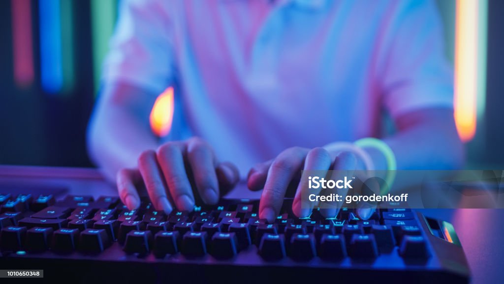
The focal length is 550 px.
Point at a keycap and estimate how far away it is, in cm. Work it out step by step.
Location: (43, 223)
Edges: (18, 222), (67, 223)
Apparent size = √((67 - 18)² + (223 - 222)²) = 49 px
Actual size ≈ 3.6 cm
Depth = focal length · actual size / apparent size = 550 · 3.6 / 49 = 40.4 cm
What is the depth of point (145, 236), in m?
0.386
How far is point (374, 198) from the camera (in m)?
0.451
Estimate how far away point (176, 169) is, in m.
0.481
